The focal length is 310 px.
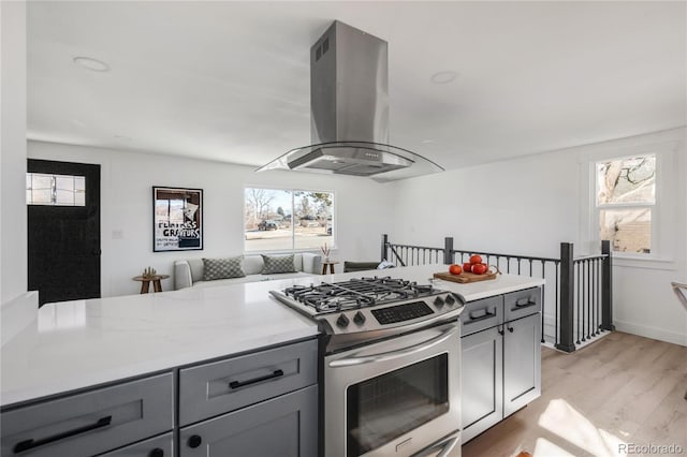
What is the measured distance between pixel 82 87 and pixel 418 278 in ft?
10.2

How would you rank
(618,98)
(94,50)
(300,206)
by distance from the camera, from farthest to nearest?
(300,206) → (618,98) → (94,50)

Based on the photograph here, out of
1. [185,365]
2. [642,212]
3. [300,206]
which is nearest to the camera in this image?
[185,365]

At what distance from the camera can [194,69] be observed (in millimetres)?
2266

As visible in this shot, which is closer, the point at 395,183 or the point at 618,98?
the point at 618,98

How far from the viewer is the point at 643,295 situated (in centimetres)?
379

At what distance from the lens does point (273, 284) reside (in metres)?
2.09

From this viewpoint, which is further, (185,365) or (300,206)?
(300,206)

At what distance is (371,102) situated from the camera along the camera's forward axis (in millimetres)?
1865

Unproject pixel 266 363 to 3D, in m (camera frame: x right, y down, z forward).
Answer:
(-0.28, 0.49, 1.13)

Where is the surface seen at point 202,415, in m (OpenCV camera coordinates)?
(-0.45, 0.60, 1.00)

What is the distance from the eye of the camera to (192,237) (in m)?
5.21

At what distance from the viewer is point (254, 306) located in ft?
5.10

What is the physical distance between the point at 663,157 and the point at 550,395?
3.19 metres

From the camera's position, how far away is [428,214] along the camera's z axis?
258 inches

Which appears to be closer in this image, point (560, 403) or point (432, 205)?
point (560, 403)

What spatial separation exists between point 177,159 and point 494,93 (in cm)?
468

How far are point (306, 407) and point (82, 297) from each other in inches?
191

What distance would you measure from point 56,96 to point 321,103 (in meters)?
2.55

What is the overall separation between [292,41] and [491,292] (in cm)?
196

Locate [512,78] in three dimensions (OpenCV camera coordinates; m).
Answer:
(1.29, -1.14, 2.38)

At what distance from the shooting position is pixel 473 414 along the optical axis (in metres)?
1.82

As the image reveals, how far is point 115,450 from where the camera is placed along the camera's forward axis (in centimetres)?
88
